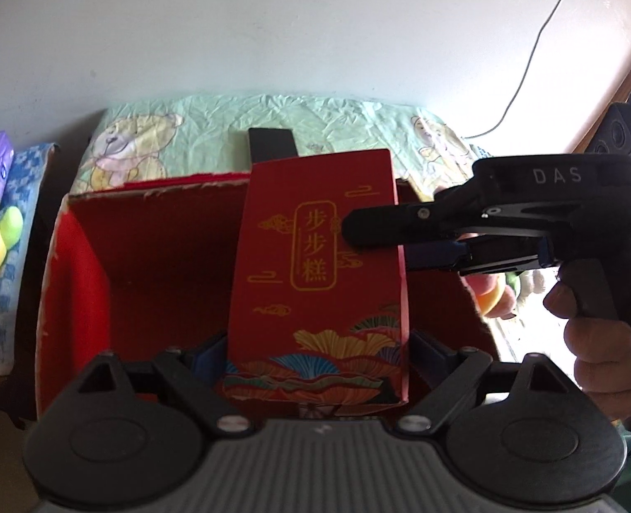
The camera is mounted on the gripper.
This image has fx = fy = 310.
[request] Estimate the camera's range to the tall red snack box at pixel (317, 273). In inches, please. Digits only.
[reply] 5.3
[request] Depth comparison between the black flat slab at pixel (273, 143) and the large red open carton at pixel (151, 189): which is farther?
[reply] black flat slab
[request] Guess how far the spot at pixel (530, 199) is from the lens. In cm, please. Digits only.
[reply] 8.7
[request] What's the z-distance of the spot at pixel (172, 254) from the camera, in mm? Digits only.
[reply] 263
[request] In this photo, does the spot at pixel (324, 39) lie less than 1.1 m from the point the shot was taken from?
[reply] yes
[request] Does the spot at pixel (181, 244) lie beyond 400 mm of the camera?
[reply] no
